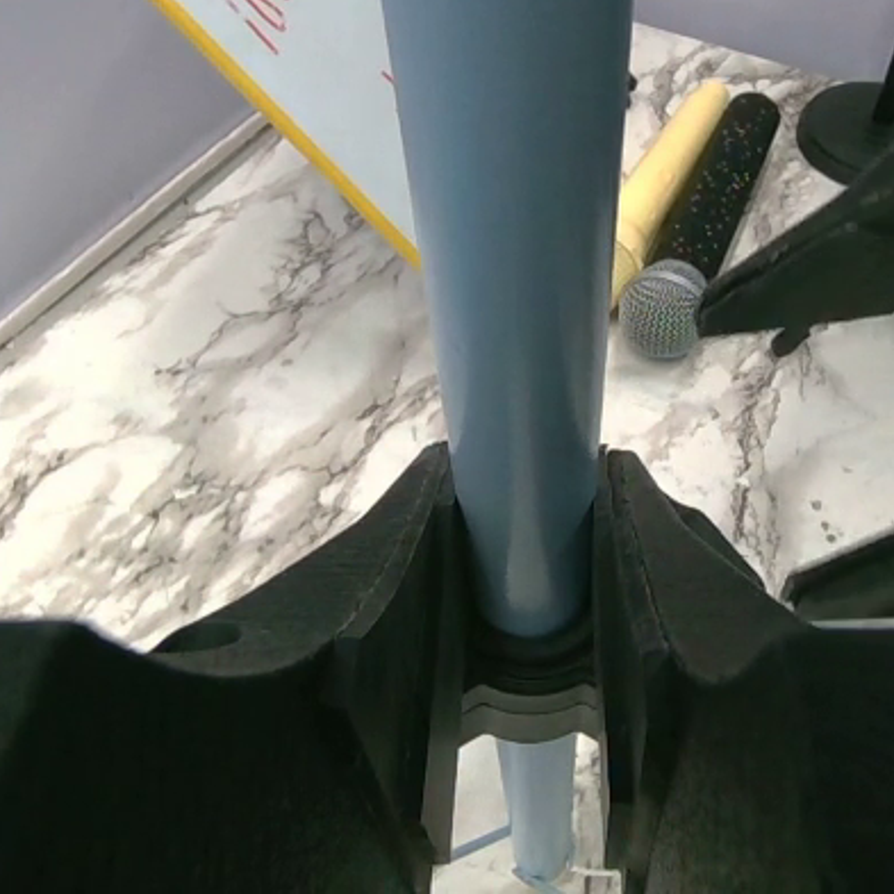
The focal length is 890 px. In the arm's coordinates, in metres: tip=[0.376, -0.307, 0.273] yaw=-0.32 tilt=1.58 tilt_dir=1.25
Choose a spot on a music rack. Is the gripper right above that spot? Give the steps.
Music rack: at (499, 144)
Spot straight below the gripper: (541, 840)
Offset right in the image ≈ -0.002 m
Offset up in the image ≈ -0.024 m (measured in the arm's xy plane; from this camera angle, the point appears above the landing spot)
Image right, in the arm's axes = (cos(yaw), sin(yaw)) = (cos(-0.32), sin(-0.32)) = (0.949, -0.315)
Image up, in the arm's axes = (-sin(yaw), cos(yaw)) = (0.315, 0.949)
Move = offset right × image right + offset up × image up = -0.002 × (0.949, -0.315) + (-0.024) × (0.315, 0.949) = (-0.009, -0.022) m
Target = tip + move = (0.376, -0.307) + (-0.009, -0.022) = (0.367, -0.329) m
Length of the move = √((-0.009)² + (-0.022)²) = 0.024 m
Lined up (within 0.02 m)? 0.024 ≥ 0.02, so no
